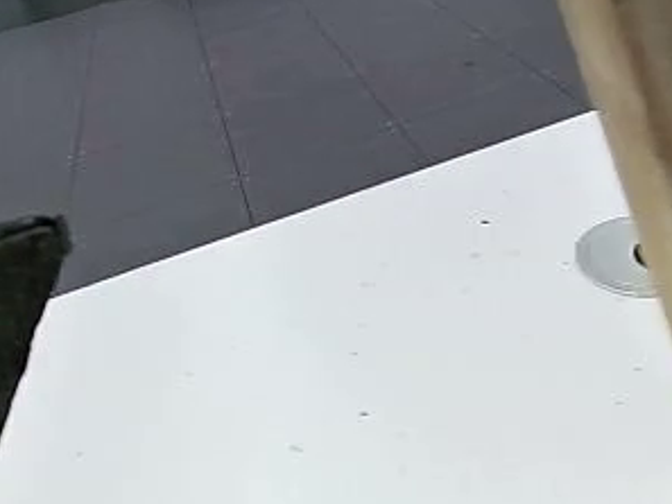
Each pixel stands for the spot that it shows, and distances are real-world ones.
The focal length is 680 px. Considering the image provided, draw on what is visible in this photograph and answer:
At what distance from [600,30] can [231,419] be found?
10.79 inches

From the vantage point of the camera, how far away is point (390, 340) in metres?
0.34

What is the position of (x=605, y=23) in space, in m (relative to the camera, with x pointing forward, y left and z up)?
(0.093, -0.039, 0.033)

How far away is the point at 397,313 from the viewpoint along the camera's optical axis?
14.06 inches

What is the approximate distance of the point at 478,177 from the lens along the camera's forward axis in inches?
17.48

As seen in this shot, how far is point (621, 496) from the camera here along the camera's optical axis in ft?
0.79

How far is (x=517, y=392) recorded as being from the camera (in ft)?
0.96

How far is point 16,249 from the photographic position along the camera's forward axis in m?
0.09

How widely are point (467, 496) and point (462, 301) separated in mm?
113

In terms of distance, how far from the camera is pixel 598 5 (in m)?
0.09

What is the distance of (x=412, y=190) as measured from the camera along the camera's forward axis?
1.492ft

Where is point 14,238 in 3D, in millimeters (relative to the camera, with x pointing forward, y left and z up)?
(92, 39, 2)

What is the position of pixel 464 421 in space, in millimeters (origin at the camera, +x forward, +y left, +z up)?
(288, -55, -72)

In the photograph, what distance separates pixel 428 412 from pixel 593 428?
71 millimetres

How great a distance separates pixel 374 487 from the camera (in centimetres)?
27.6

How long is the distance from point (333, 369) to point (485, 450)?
0.300 ft
